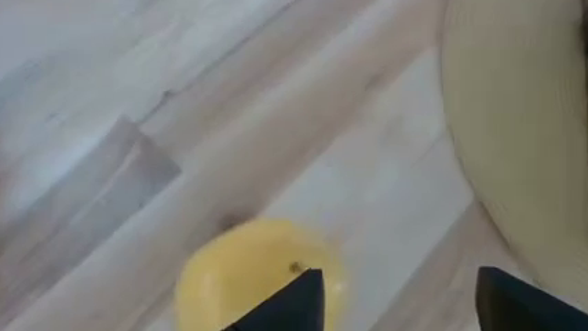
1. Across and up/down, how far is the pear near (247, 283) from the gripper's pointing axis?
left 5.8 cm, down 3.8 cm
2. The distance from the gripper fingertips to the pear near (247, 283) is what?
9.9 cm
